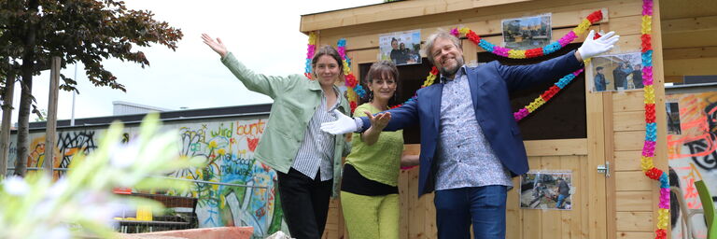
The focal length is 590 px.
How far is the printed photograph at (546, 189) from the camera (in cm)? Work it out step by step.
Edges: (520, 189), (573, 190)
True span ~ 36.0 cm
Apparent span = sqrt((573 - 520)**2 + (190 - 189)**2) = 53 px
Depth = focal length * true span / apparent span = 590 * 36.0 / 53 = 400.8 cm
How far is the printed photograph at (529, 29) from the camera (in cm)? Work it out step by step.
Edges: (502, 36), (551, 29)
True span ~ 35.1 cm
Apparent span = sqrt((551 - 502)**2 + (36 - 29)**2) = 49 px
Depth = focal length * true span / apparent span = 590 * 35.1 / 49 = 422.6 cm
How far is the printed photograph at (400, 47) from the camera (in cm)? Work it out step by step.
Edges: (379, 47), (420, 47)
True span ~ 32.8 cm
Apparent span = 420 - 379 = 41 px
Depth = focal length * true span / apparent span = 590 * 32.8 / 41 = 472.0 cm
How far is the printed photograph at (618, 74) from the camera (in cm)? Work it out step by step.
Edges: (587, 72), (641, 72)
True span ~ 35.5 cm
Apparent span = 641 - 587 = 54 px
Depth = focal length * true span / apparent span = 590 * 35.5 / 54 = 387.9 cm
